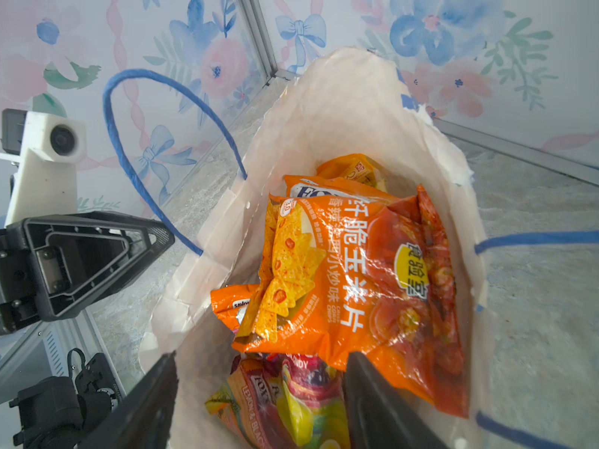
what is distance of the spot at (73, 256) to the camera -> Maybe 15.4 centimeters.
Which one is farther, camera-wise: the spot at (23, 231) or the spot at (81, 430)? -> Probably the spot at (81, 430).
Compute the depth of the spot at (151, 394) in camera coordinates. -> Looks like 6.6 centimeters.
